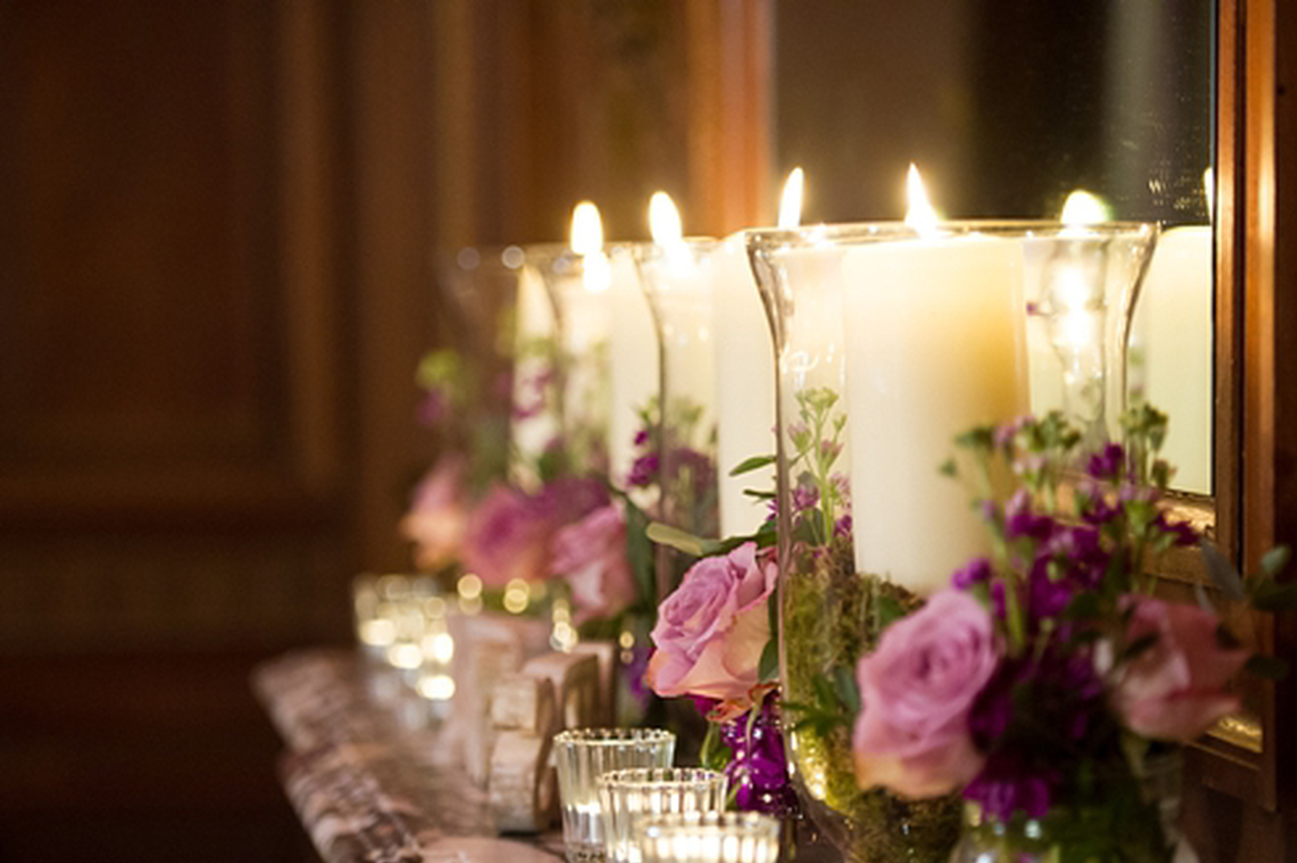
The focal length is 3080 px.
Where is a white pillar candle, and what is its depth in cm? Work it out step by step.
Position in the image: (927, 393)
Edge pixels: (903, 585), (945, 240)
Apparent span = sqrt((945 - 903)^2 + (585 - 240)^2) = 348 px
True span: about 14.1 cm
Distance from the camera = focal length * true span / apparent span = 3080 * 14.1 / 348 = 124.8 cm
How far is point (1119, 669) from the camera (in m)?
1.16
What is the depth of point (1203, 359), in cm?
135.4
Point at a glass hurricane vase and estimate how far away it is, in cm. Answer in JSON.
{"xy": [885, 482], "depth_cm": 125.6}
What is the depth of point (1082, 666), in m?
1.15
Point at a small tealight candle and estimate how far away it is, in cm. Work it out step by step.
Position in the image: (585, 772)
Edge pixels: (566, 859), (627, 730)
Apparent span = sqrt((627 - 566)^2 + (859 - 730)^2) = 143 px
True span: about 6.6 cm
Distance from the camera = focal length * true span / apparent span = 3080 * 6.6 / 143 = 142.2 cm
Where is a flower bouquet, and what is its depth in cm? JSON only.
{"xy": [1058, 709], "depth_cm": 115.5}
